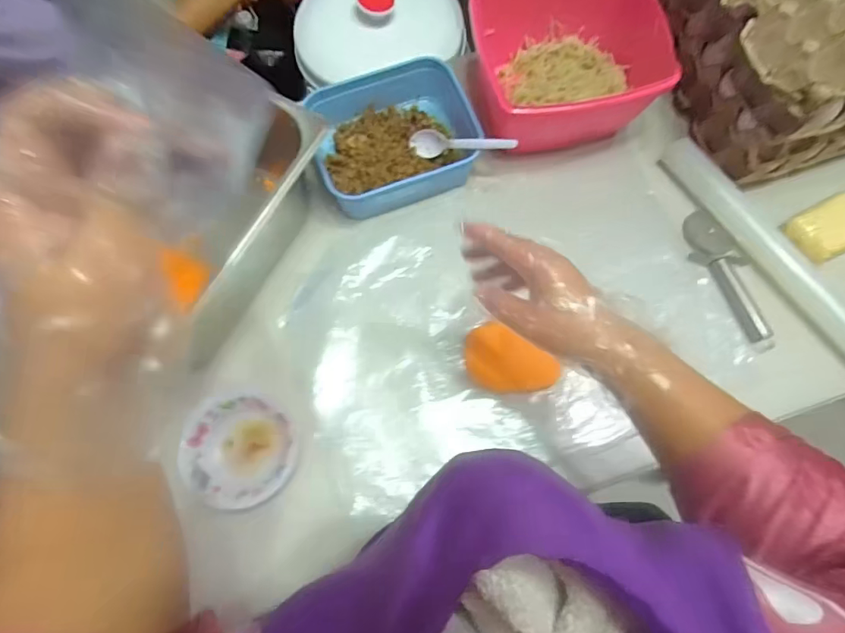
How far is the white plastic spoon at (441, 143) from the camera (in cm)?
60.6
